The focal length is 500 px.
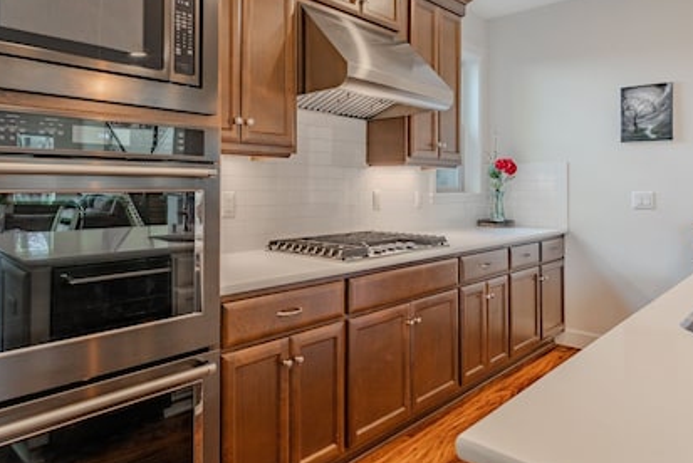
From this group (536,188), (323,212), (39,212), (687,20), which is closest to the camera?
(39,212)

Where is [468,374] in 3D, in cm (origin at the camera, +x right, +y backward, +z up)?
(66, -298, -79)

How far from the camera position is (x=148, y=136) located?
1.36 m

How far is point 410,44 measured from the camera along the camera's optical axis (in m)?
2.94

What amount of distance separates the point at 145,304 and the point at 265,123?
990 millimetres

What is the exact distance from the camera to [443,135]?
335cm

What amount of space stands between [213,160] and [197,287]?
41cm

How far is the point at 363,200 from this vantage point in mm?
3132

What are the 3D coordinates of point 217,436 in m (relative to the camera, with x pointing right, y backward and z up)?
(-0.43, -1.62, -0.66)

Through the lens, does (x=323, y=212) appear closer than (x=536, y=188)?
Yes

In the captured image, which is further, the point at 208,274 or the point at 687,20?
the point at 687,20

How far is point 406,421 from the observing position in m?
2.53

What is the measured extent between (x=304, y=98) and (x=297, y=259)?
2.59ft

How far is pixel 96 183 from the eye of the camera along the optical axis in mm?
1244

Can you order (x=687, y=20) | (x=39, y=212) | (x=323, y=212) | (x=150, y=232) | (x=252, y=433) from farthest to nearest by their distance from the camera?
(x=687, y=20) → (x=323, y=212) → (x=252, y=433) → (x=150, y=232) → (x=39, y=212)

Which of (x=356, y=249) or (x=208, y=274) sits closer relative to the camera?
(x=208, y=274)

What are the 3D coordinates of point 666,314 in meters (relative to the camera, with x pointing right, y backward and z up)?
(0.80, -1.42, -0.20)

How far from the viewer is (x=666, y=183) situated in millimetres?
3626

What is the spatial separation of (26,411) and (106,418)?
223mm

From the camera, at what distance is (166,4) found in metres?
1.40

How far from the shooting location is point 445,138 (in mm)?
3377

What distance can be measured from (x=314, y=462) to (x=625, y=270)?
280cm

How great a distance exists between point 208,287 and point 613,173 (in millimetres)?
3267
